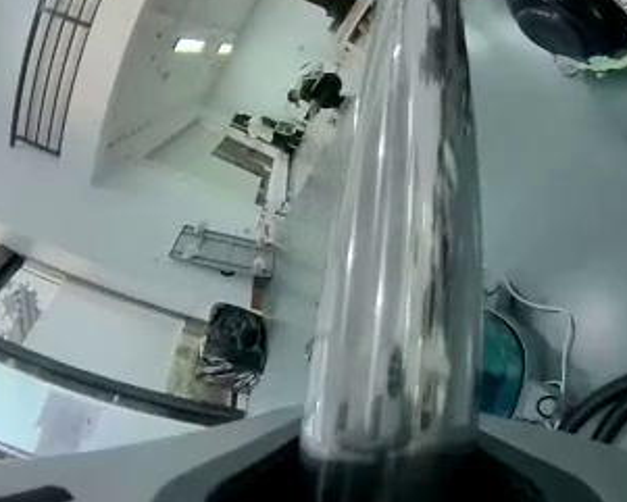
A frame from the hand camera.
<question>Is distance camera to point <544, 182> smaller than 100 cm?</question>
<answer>Yes</answer>
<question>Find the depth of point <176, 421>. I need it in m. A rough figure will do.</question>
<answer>2.31 m</answer>
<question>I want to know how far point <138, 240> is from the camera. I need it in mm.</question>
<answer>3291 mm</answer>
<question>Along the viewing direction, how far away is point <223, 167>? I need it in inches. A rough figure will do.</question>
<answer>232 in</answer>
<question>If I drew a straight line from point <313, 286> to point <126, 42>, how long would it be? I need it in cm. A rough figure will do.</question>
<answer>309 cm</answer>
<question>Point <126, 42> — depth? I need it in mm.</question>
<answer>2757 mm</answer>
